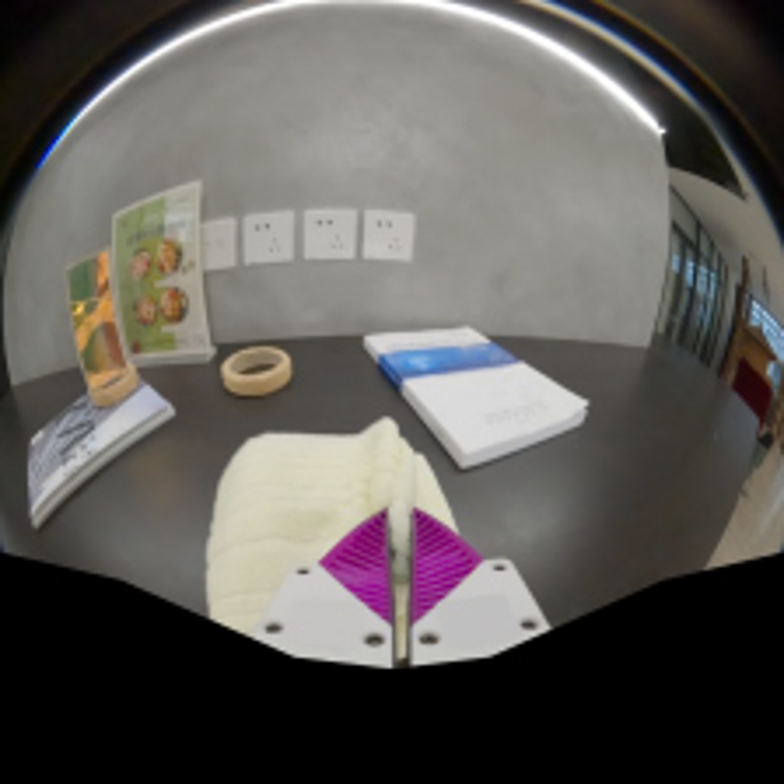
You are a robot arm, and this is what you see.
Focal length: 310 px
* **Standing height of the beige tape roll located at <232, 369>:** 3.0 cm
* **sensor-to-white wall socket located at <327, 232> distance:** 45.4 cm
